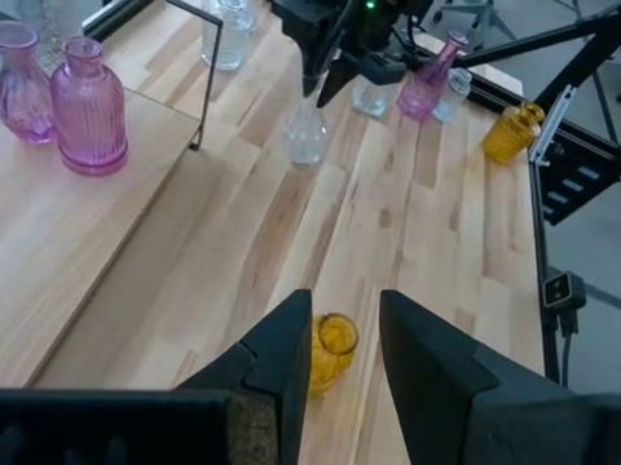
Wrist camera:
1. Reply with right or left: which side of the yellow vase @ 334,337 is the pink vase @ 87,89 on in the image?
left
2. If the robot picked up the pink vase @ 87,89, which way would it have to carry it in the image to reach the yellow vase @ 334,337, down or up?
down
